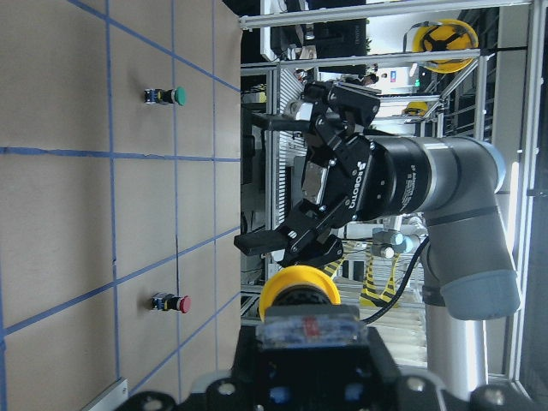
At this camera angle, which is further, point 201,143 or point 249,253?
point 201,143

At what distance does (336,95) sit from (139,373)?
773 millimetres

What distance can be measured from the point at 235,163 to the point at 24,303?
0.899 meters

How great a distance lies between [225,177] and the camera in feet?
4.244

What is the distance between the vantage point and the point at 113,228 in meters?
0.743

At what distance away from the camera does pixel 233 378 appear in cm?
11.7

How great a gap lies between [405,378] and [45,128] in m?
0.624

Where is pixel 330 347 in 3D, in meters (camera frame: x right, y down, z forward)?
(0.017, 0.044, 0.126)

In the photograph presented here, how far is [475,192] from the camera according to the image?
1.261ft

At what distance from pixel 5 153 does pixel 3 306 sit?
20.3 cm

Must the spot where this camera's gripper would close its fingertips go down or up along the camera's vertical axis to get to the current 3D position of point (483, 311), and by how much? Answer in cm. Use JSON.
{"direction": "down", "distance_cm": 4.5}

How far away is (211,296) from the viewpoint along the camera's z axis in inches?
47.40

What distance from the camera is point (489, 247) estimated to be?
15.19 inches

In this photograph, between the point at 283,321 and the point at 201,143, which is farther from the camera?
the point at 201,143

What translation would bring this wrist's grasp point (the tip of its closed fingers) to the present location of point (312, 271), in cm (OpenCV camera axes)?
(0.5, -2.6, 3.4)

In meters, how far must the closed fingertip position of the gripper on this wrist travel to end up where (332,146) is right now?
0.171

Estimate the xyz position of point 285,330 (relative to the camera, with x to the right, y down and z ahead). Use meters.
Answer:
(0.003, 0.041, 0.133)

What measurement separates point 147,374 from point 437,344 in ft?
2.148

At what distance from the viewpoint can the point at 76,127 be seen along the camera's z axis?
0.643m

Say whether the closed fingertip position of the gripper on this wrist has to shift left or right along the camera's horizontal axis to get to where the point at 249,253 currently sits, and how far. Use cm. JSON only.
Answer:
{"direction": "left", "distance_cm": 3.4}

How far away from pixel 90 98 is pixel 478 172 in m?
0.605

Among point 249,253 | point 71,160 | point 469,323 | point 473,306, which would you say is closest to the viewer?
point 249,253

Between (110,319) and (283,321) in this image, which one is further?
(110,319)

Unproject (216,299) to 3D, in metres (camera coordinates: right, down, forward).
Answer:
(-0.190, 0.290, 1.251)

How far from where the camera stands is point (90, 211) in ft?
2.231

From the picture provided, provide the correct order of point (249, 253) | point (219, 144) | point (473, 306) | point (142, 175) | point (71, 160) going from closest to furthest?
point (249, 253), point (473, 306), point (71, 160), point (142, 175), point (219, 144)

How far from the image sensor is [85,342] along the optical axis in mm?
678
